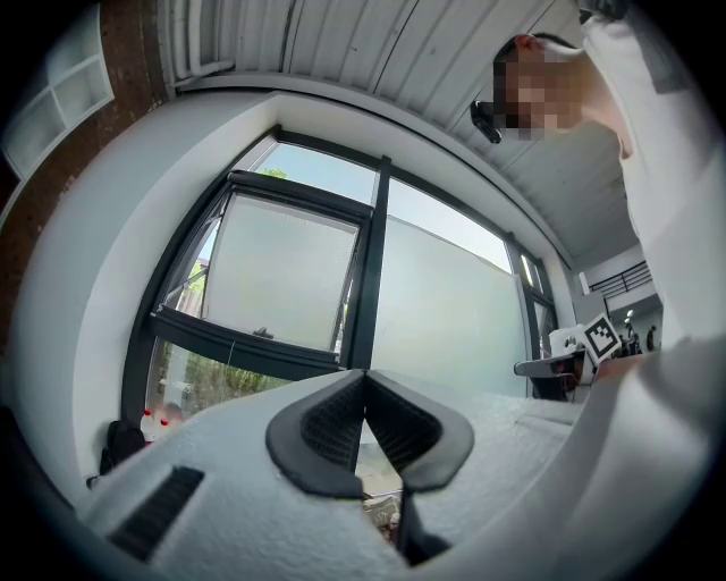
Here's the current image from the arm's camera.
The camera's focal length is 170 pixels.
Of the surface at [420, 368] and the surface at [347, 346], which sits deeper in the scene? Answer: the surface at [420, 368]
In the actual world, the surface at [444, 331] is how far from the surface at [514, 240]? Answer: about 174.5cm
Based on this photo, what's the distance between the surface at [518, 285] and the surface at [505, 286]? Answer: about 29.4cm
So how far away from us is the surface at [505, 286] in this picture? Answer: about 132.4cm
I want to know how far the surface at [420, 368] is from the surface at [347, 346]. Answer: about 43.0cm
What's the distance to the surface at [514, 240] from the camera position? Answer: about 163.4cm
camera to the surface at [311, 145] distance pls Answer: about 110.0cm
Is the surface at [518, 285] less than 270cm out from the lens? Answer: yes
